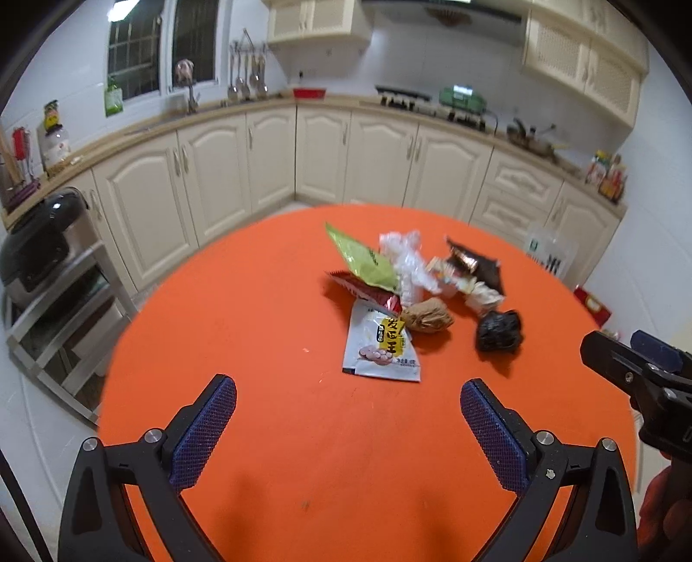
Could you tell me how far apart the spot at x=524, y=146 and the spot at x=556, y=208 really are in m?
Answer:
0.41 meters.
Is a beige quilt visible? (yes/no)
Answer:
No.
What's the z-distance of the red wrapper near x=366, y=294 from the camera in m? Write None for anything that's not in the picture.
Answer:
0.30 meters.
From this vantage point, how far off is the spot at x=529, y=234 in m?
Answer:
1.31 meters.
